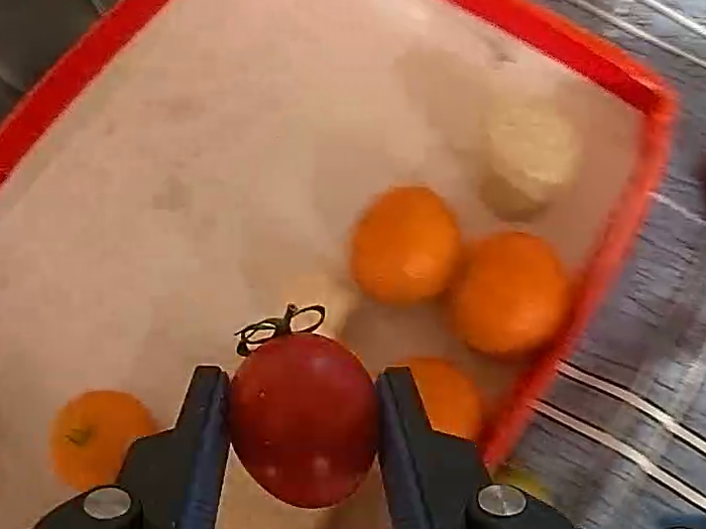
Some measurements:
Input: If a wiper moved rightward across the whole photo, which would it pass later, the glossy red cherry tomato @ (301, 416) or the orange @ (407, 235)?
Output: The orange
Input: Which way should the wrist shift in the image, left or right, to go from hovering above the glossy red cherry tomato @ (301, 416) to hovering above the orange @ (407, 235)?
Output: Right
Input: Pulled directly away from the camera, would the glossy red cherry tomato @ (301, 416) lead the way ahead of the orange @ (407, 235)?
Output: No
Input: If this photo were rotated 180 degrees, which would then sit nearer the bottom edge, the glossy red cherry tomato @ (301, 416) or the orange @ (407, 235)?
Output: The orange
